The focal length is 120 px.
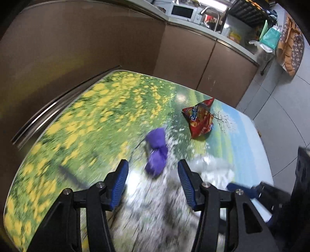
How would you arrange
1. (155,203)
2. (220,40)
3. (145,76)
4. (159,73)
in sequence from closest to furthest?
(155,203) → (145,76) → (220,40) → (159,73)

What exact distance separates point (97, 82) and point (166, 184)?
32.7 cm

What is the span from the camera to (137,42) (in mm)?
539

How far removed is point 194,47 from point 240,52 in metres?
0.420

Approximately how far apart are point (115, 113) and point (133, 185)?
148mm

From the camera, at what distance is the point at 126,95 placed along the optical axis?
11.32 inches

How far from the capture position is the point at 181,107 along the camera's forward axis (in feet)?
0.972

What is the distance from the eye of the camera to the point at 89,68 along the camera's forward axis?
0.341 m

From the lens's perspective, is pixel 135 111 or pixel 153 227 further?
pixel 135 111

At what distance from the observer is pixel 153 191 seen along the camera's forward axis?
5.83 inches

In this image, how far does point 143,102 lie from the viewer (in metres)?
0.277

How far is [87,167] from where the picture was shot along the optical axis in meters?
0.148

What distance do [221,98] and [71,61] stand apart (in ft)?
3.869

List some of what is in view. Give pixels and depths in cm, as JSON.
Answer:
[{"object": "crumpled purple wrapper", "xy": [157, 153], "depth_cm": 15.9}, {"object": "flower-printed tabletop", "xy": [93, 116], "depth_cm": 21.6}]

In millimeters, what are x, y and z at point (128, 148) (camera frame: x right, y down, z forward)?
(-40, 28, 187)

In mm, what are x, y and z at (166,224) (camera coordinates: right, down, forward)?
(17, 122, 117)

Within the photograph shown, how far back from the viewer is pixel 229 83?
86.6 centimetres

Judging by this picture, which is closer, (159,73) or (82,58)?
(82,58)
